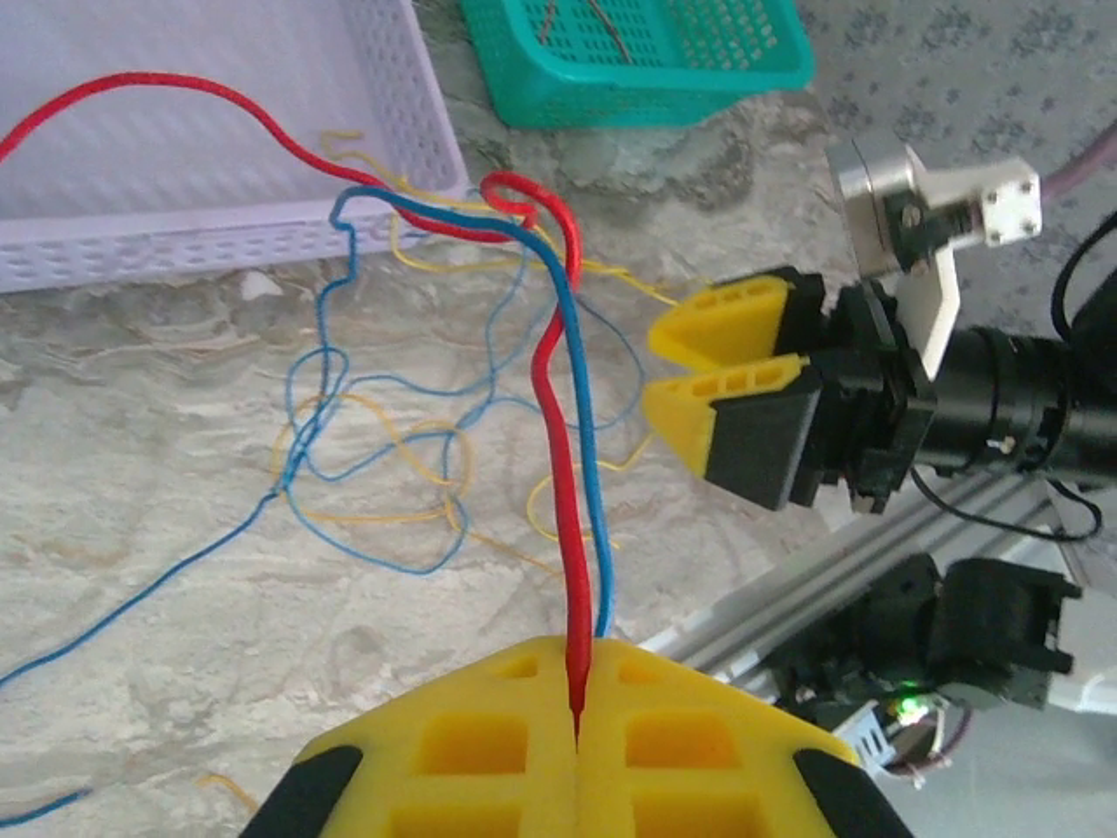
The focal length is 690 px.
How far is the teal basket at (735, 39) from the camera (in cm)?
52.4
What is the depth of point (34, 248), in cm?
30.5
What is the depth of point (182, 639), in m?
0.34
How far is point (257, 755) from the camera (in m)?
0.34
